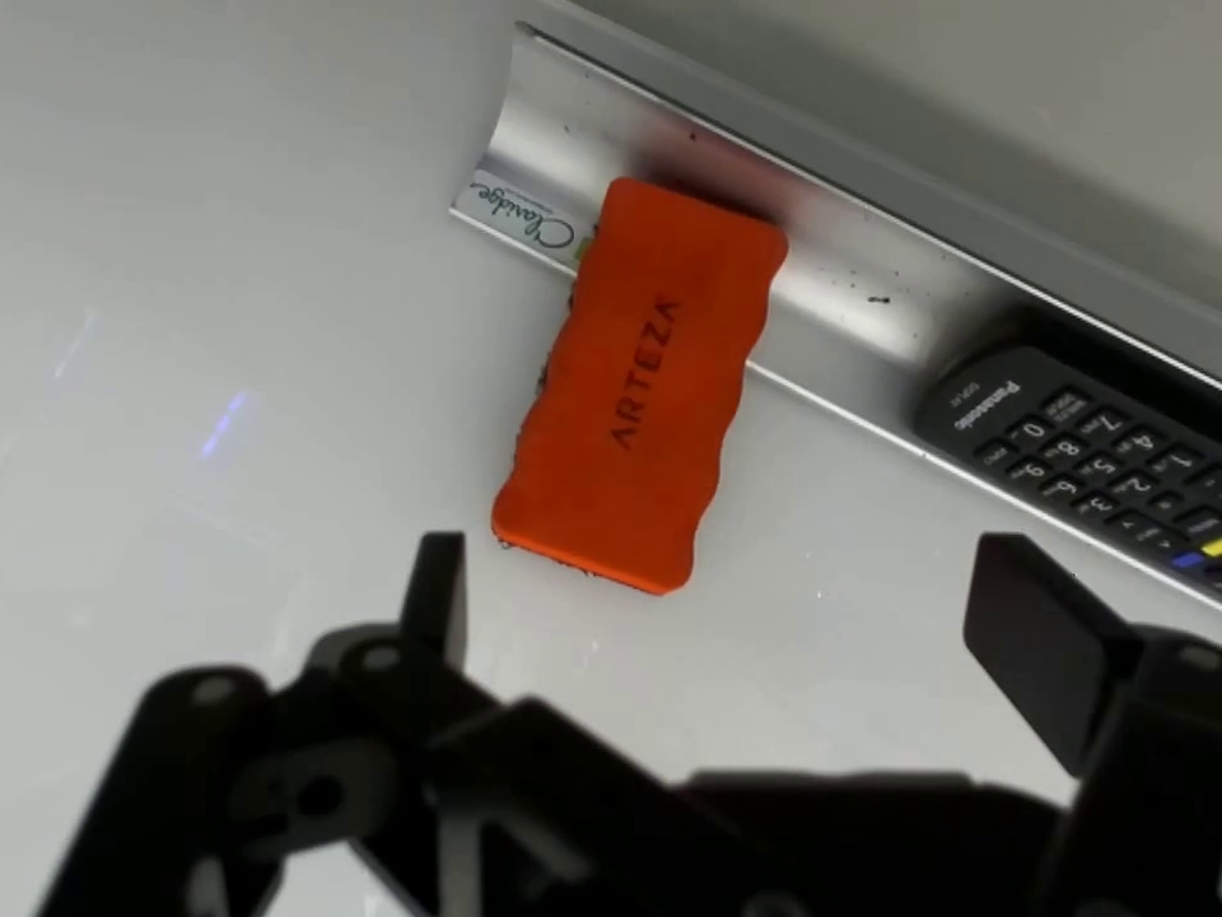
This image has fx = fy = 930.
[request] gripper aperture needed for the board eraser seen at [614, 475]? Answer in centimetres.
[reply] 5.3 centimetres
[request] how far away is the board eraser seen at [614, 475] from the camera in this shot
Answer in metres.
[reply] 0.249 metres
